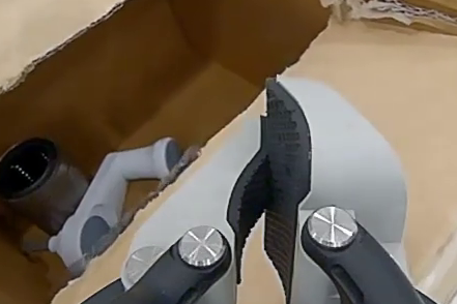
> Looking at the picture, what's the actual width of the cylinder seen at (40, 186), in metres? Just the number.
0.059
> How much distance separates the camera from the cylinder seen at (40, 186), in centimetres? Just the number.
31.7
